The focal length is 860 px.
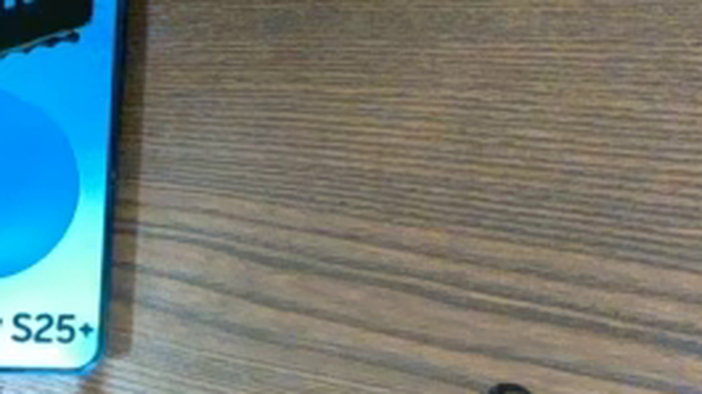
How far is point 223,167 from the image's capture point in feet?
0.805

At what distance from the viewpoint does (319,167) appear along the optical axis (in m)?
0.234

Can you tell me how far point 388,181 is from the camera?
227mm

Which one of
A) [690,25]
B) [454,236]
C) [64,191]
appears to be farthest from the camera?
[64,191]

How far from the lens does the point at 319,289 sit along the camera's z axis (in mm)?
236

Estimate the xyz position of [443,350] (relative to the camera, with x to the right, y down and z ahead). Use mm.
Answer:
(22, 38, 223)

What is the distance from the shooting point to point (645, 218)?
0.205m

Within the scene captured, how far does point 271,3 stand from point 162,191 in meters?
0.065

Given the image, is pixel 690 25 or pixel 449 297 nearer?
pixel 690 25

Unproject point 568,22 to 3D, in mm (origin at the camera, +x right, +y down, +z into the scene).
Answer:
(51, -42, 209)

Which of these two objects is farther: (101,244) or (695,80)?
(101,244)

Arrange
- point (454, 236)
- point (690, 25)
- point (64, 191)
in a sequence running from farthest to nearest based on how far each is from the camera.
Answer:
point (64, 191) → point (454, 236) → point (690, 25)

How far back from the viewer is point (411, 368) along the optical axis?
227 mm

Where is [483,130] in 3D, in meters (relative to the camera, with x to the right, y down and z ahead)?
(0.032, -0.017, 0.218)

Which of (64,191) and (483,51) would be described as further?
(64,191)

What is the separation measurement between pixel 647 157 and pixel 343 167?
0.074m

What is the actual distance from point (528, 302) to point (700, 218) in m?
0.043

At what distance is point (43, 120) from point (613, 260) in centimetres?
16.2

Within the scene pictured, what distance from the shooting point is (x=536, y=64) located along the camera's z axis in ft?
0.697

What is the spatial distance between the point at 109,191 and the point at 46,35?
6.7cm

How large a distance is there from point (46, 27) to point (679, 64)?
148 mm

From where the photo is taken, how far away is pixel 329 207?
0.234 metres

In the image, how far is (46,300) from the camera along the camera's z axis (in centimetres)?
25.3
